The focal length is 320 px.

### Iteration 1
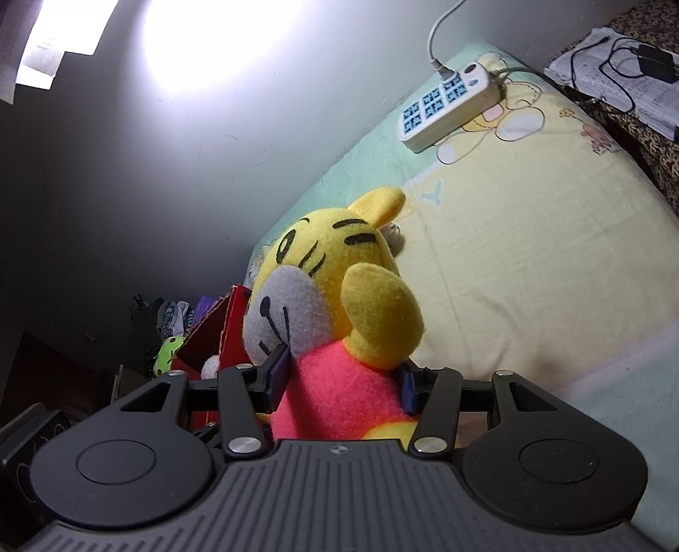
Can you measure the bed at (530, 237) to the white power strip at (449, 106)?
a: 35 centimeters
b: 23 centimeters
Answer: b
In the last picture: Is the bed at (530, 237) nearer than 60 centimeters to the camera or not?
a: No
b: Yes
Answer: b

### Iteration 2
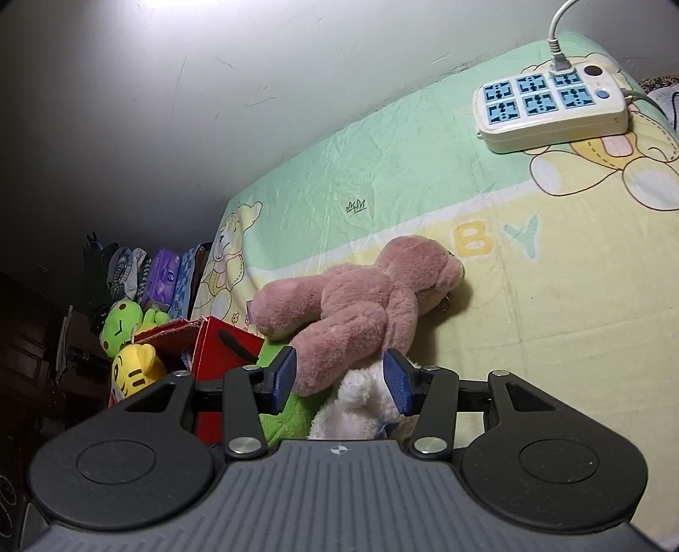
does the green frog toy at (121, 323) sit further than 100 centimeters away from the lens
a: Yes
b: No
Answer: b
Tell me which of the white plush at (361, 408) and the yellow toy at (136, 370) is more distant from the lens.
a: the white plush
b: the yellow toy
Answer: b
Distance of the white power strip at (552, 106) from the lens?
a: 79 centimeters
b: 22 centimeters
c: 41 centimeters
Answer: b

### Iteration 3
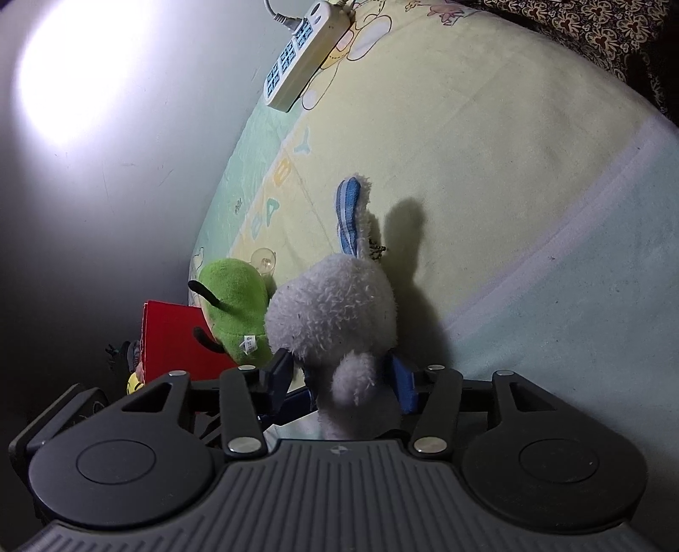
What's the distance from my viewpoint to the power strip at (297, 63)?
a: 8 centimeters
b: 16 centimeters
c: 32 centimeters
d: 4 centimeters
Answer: c

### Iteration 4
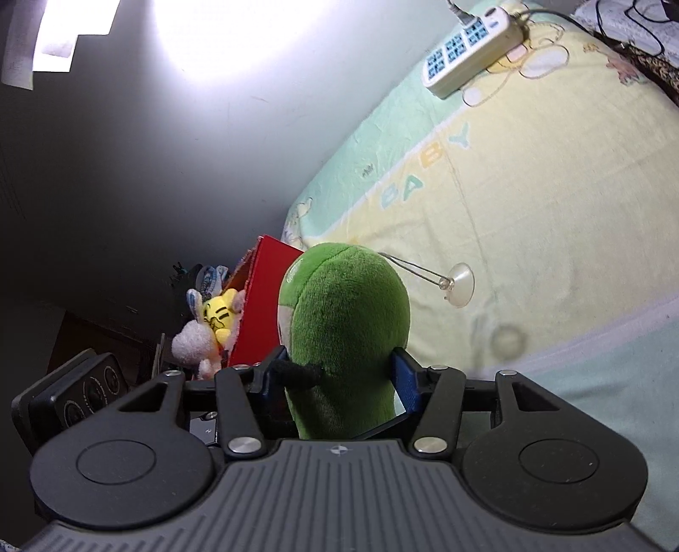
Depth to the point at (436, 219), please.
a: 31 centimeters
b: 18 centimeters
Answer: a
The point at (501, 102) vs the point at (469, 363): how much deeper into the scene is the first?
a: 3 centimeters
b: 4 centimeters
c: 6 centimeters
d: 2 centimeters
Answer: c
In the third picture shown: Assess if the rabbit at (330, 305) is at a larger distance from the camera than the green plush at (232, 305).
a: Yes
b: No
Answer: b
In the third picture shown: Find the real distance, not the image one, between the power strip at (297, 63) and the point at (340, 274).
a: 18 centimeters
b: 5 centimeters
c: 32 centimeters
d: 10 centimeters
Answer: c
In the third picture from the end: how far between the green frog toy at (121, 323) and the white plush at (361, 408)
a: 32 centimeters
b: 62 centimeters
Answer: b
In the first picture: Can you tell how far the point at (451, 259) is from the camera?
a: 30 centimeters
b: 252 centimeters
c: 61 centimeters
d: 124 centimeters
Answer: a
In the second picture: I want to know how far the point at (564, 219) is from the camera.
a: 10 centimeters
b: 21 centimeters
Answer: b
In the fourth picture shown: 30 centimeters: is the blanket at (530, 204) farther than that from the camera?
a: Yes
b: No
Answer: b
